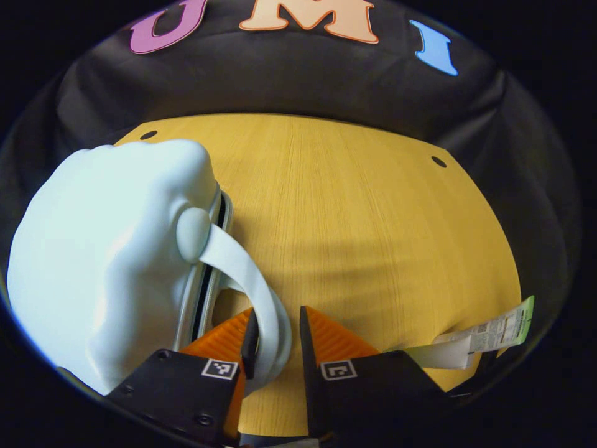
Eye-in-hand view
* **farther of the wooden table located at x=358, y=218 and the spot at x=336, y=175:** spot at x=336, y=175
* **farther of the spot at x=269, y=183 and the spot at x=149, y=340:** spot at x=269, y=183
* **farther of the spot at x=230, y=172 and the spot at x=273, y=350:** spot at x=230, y=172
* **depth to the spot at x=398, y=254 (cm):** 25.5
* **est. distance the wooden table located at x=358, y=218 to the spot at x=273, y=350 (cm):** 23.4
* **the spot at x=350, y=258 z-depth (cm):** 24.2
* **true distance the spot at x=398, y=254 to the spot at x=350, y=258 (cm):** 7.9
